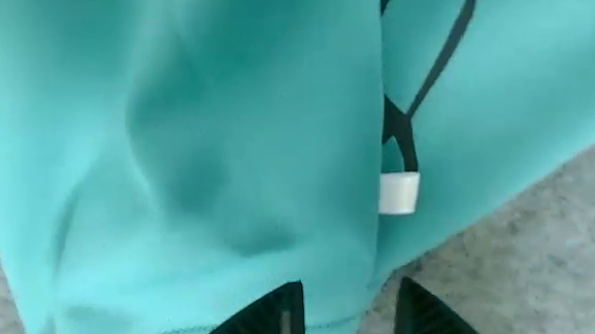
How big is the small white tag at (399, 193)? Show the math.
Actual size ~ 1.2 cm
Endpoints: (380, 192), (418, 194)
Size in the image = sqrt((418 - 380)**2 + (194 - 192)**2) = 38 px
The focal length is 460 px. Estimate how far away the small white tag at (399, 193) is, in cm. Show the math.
Distance = focal length * actual size / size in the image = 460 * 1.2 / 38 = 14.5 cm
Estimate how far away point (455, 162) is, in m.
0.145
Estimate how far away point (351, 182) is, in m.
0.146
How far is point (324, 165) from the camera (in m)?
0.144
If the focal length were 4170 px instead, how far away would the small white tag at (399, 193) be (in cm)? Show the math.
Distance = focal length * actual size / size in the image = 4170 * 1.2 / 38 = 131.7 cm
